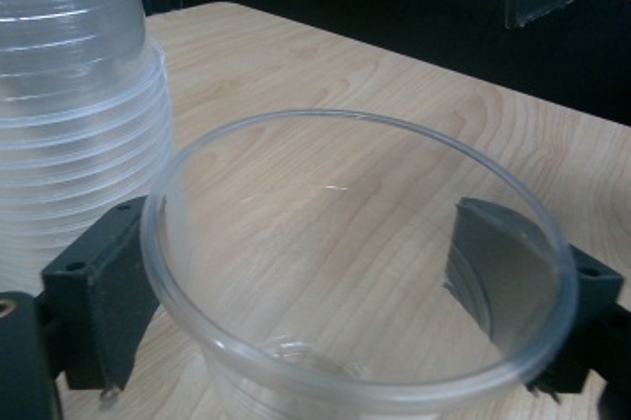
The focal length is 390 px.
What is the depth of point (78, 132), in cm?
9.1
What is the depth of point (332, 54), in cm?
39.6
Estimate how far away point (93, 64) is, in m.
0.090
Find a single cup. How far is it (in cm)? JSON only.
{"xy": [358, 287], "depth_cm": 17.2}
